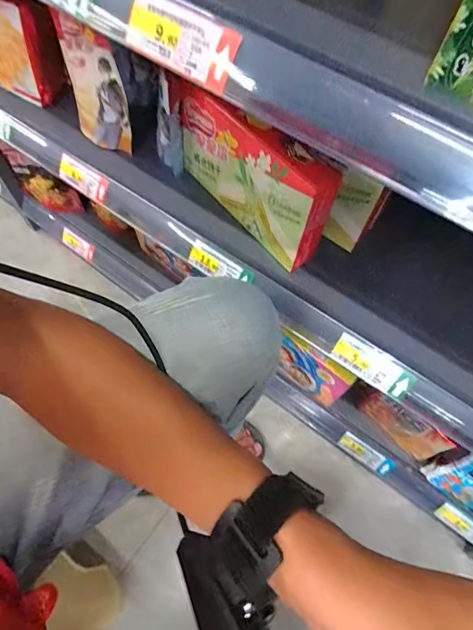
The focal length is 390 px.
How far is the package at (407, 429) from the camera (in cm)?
61.4
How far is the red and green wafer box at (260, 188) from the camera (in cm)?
46.1
